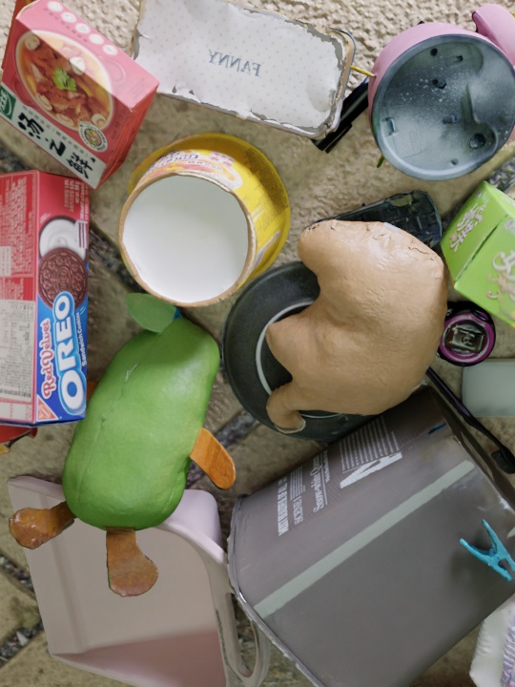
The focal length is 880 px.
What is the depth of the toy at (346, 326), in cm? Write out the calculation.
Opposite edges: (356, 221), (356, 414)
Actual span ≈ 16.2 cm
Span in the image = 414 − 221 = 193 px
Distance from the camera = focal length × actual span / span in the image = 880 × 16.2 / 193 = 73.9 cm
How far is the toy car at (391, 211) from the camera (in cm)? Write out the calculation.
Opposite edges: (317, 220), (437, 248)
Actual span ≈ 10.5 cm
Span in the image = √((437 − 317)² + (248 − 220)²) = 123 px
Distance from the camera = focal length × actual span / span in the image = 880 × 10.5 / 123 = 75.1 cm
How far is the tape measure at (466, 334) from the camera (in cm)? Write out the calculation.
Opposite edges: (466, 301), (466, 367)
Actual span ≈ 5.9 cm
Span in the image = 367 − 301 = 66 px
Distance from the camera = focal length × actual span / span in the image = 880 × 5.9 / 66 = 78.7 cm
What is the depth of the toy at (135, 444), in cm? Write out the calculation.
Opposite edges: (160, 299), (30, 550)
Actual span ≈ 24.6 cm
Span in the image = √((160 − 30)² + (550 − 299)²) = 283 px
Distance from the camera = focal length × actual span / span in the image = 880 × 24.6 / 283 = 76.5 cm
